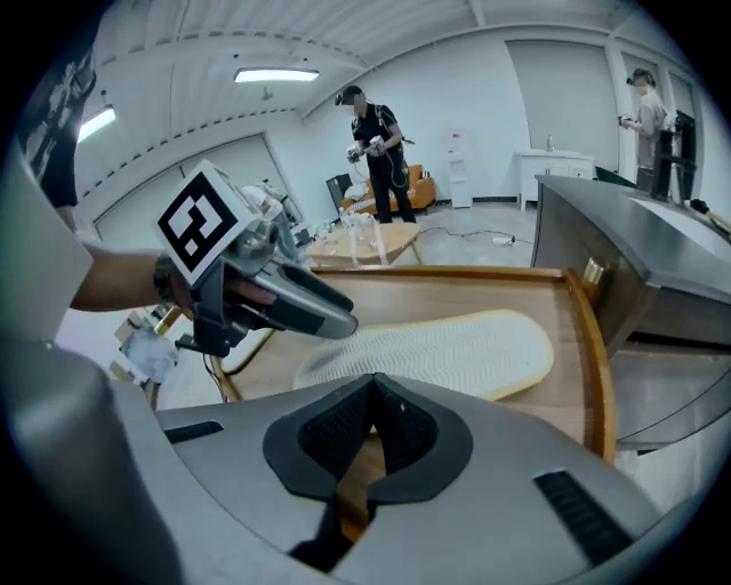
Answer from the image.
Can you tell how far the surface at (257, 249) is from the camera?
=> 12.6 centimeters.
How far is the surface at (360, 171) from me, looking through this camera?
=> 309.6 centimeters.
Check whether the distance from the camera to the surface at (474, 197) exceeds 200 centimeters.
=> Yes.
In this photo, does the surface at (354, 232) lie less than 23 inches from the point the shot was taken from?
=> No.
